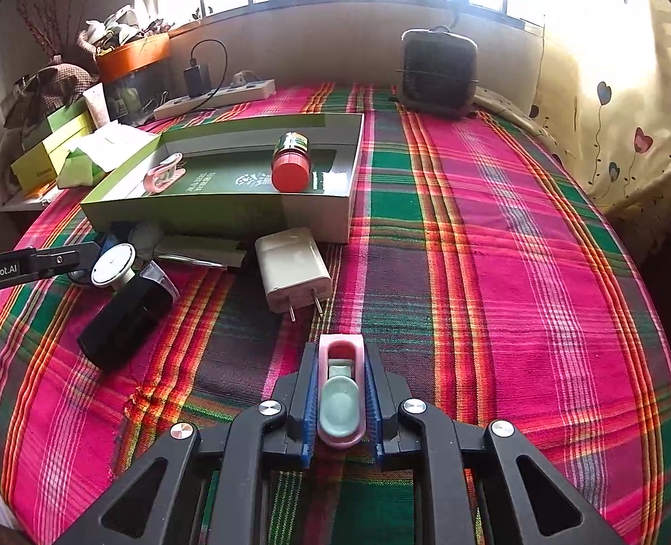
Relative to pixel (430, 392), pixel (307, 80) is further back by 0.428 m.
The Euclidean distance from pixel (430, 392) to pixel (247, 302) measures 0.104 m.
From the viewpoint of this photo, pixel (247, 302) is 0.152 m away.
